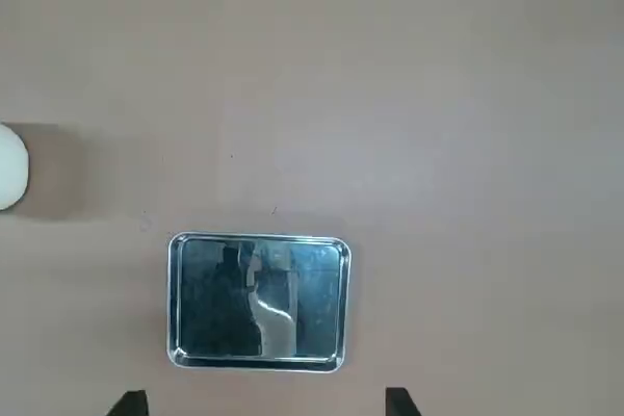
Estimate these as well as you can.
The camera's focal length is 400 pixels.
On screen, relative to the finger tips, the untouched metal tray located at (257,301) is higher.
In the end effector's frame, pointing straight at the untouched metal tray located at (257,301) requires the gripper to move down.
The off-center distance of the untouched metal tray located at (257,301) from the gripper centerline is 46 millimetres to the left.
